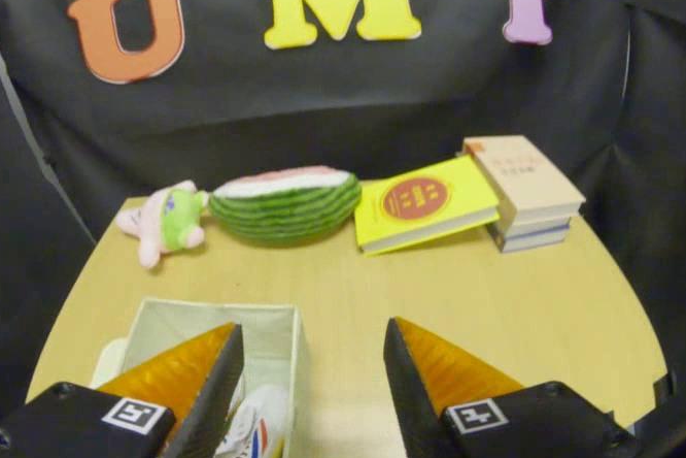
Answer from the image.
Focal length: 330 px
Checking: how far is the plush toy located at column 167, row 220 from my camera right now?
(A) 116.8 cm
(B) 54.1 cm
(B)
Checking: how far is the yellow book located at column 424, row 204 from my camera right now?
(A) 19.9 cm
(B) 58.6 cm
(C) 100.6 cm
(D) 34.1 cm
(B)
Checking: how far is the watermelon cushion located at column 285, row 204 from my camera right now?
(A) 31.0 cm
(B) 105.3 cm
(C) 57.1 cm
(C)
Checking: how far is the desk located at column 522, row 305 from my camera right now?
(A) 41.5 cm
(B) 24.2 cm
(A)
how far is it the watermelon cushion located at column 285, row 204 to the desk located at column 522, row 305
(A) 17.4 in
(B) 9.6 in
(A)
